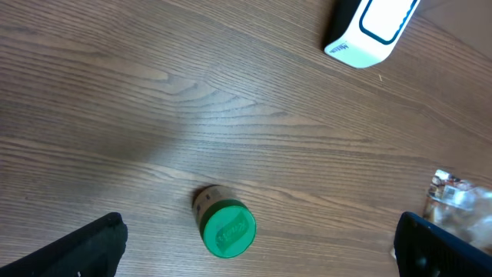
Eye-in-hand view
The width across the green-lidded bottle at (226,222) works out to 0.060 m.
From one end to the other, the green-lidded bottle at (226,222) is roughly 0.094 m.
